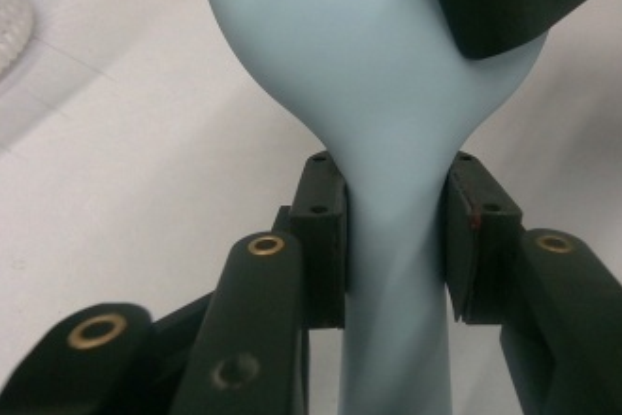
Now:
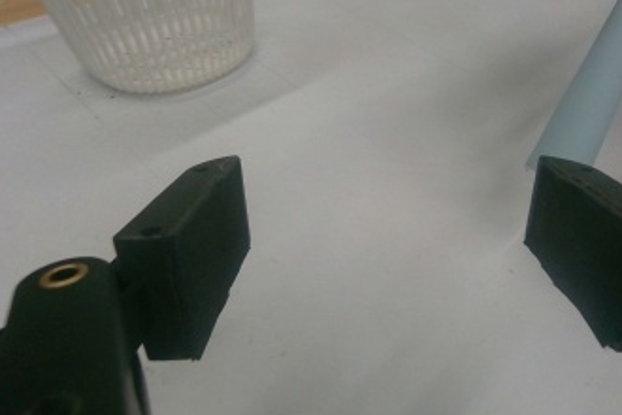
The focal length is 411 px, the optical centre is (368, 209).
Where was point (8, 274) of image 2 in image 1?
out of view
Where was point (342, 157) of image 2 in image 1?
[156, 167]
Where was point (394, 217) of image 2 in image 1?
[223, 242]
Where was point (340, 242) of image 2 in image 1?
[151, 296]
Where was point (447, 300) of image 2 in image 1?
hidden
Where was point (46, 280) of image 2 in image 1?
on the gripper
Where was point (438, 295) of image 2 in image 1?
hidden
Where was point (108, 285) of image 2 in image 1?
on the gripper
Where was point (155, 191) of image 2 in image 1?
out of view
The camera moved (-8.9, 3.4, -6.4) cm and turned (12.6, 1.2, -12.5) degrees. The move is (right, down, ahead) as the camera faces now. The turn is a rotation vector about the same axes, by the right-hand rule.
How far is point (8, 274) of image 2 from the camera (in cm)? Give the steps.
Match in image 1: out of view, so can't triangulate
Depth by eye ≈ 19.5 cm
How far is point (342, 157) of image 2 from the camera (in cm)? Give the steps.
Match in image 1: (156, 167)
Lens distortion: small
Without the rotation = (156, 167) rotated by (-12.6, -1.2, 12.5) degrees = (152, 211)
Shift in x = 152 - 342 = -190 px
Pixels from centre = 152 - 368 = -216 px
Depth = (focal length · move right - pixels from centre · move ahead) / shift = (411 · (-8.9) - (-216) · (-6.4)) / (-190) = (-3657.9 - 1382.4) / (-190) = -5040.3 / (-190) = 26.5 cm
